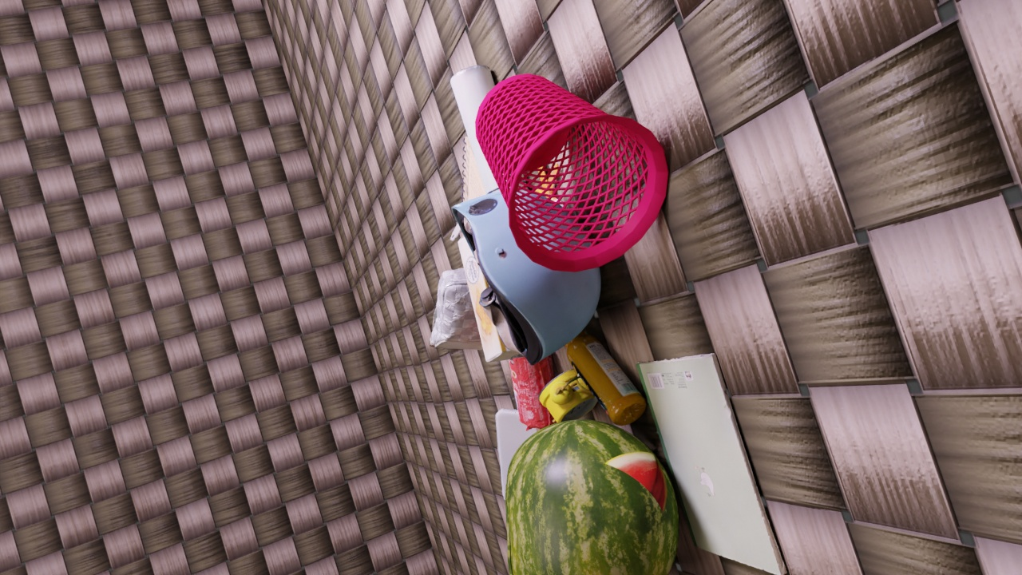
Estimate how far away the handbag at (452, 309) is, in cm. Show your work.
Opposite edges: (453, 269), (456, 349)
Actual size across the line of sight ≈ 14.2 cm
Apparent size = √((456 − 453)² + (349 − 269)²) = 80 px
Focal length ≈ 730 px
Distance from the camera = focal length × actual size ÷ apparent size = 730 × 14.2 ÷ 80 = 129.6 cm
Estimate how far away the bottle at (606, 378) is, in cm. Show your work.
Opposite edges: (574, 339), (636, 420)
Actual size across the line of sight ≈ 14.5 cm
Apparent size = √((636 − 574)² + (420 − 339)²) = 102 px
Distance from the camera = focal length × actual size ÷ apparent size = 730 × 14.5 ÷ 102 = 103.8 cm
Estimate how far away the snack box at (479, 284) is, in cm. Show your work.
Opposite edges: (459, 234), (513, 358)
Actual size across the line of sight ≈ 21.4 cm
Apparent size = √((513 − 459)² + (358 − 234)²) = 135 px
Distance from the camera = focal length × actual size ÷ apparent size = 730 × 21.4 ÷ 135 = 115.7 cm
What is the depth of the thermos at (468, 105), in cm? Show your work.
Opposite edges: (460, 70), (495, 189)
Actual size across the line of sight ≈ 19.3 cm
Apparent size = √((495 − 460)² + (189 − 70)²) = 124 px
Distance from the camera = focal length × actual size ÷ apparent size = 730 × 19.3 ÷ 124 = 113.6 cm
